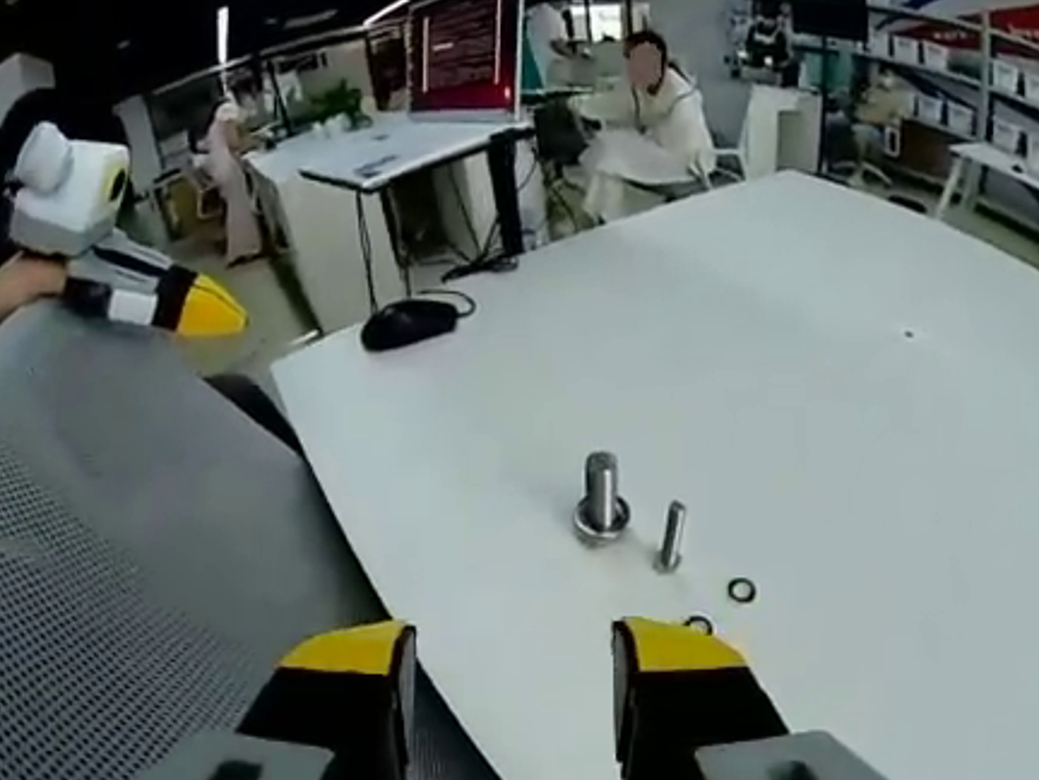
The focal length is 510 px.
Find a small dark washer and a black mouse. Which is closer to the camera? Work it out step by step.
Small dark washer: at (744, 595), depth ~ 27.0 cm
Black mouse: at (405, 326), depth ~ 55.4 cm
Compare the depths: 27.0 < 55.4
Closer: small dark washer
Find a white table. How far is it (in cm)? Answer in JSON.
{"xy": [893, 381], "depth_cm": 38.8}
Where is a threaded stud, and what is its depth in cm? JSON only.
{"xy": [602, 497], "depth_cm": 29.8}
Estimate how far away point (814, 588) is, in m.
0.260
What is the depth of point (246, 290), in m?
3.469
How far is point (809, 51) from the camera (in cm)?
294.6
